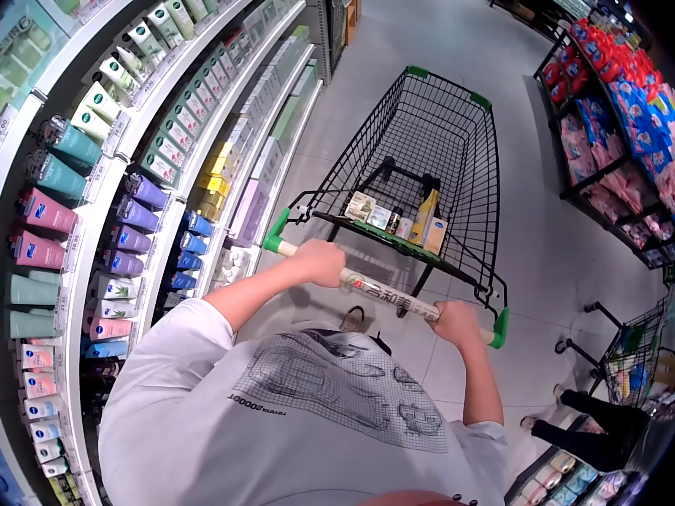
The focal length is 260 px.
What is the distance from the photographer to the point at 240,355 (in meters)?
0.235

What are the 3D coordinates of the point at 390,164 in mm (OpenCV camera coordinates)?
(226, -372, 1043)

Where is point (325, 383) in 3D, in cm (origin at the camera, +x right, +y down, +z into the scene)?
(-1.1, 12.8, 23.2)

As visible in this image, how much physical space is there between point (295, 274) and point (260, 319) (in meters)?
1.117

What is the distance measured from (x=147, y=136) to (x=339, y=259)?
1.794 feet

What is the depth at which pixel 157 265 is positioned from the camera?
0.624 metres

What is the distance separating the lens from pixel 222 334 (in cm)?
32.0

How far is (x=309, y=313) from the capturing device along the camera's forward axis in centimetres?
133.8

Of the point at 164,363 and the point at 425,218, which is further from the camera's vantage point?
the point at 425,218

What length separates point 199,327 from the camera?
0.972 feet

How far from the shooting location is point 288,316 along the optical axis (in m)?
1.357

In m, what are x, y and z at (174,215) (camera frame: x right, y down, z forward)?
(-0.476, -0.112, 0.647)

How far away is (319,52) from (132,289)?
166.2 centimetres

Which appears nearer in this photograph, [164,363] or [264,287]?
[164,363]

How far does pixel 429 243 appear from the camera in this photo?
37.97 inches

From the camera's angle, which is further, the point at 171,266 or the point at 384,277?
the point at 384,277

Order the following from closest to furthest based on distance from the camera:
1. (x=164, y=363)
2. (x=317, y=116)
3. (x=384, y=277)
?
(x=164, y=363)
(x=384, y=277)
(x=317, y=116)

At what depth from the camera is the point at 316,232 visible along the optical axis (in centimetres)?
143.0

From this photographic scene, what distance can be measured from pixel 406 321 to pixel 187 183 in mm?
1249

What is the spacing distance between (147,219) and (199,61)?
0.472 m

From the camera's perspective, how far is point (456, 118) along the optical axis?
2.992 feet

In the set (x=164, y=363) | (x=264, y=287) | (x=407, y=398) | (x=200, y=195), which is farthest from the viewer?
(x=200, y=195)

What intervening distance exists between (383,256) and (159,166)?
1.150 metres
